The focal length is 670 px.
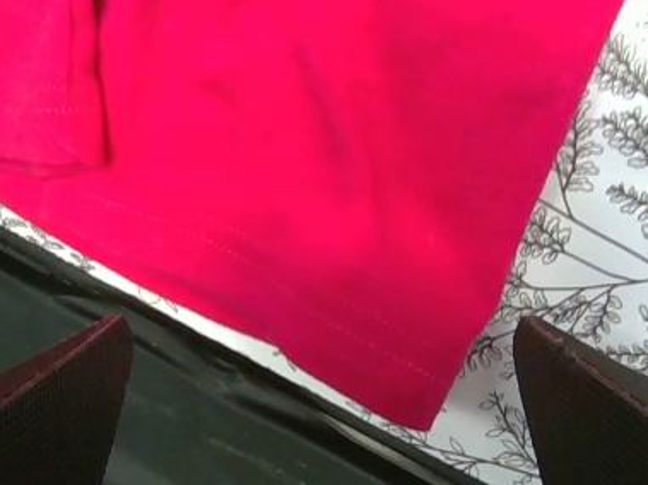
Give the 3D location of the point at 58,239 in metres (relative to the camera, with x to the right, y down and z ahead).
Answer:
(-0.087, -0.001, 0.221)

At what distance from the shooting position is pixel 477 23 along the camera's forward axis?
154mm

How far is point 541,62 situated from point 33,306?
189 mm

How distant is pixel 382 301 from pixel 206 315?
6.1 centimetres

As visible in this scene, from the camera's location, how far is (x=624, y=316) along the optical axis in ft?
0.527

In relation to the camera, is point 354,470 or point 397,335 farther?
point 354,470

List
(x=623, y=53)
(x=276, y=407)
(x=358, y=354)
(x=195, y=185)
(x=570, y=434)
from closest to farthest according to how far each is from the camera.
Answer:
(x=570, y=434) < (x=623, y=53) < (x=358, y=354) < (x=195, y=185) < (x=276, y=407)

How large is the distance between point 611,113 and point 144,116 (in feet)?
0.401

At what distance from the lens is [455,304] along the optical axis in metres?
0.168

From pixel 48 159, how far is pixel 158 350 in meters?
0.072

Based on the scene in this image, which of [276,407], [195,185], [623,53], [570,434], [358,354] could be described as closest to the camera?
[570,434]

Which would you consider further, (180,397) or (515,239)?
(180,397)

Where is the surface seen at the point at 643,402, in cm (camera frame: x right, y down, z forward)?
(4.5, 2.3, 9.4)

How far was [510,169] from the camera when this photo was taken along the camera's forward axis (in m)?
0.160

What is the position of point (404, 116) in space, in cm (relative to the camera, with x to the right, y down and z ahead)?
(2.0, -3.1, 16.5)

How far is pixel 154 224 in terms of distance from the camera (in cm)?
19.6

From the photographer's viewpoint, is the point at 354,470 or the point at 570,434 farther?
the point at 354,470

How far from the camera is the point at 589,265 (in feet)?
0.528

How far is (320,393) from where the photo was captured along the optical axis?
201 millimetres

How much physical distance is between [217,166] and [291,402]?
7.7 cm

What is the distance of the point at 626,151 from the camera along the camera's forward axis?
0.497 feet

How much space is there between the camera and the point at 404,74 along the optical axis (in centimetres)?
16.2

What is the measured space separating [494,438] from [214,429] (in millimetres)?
92
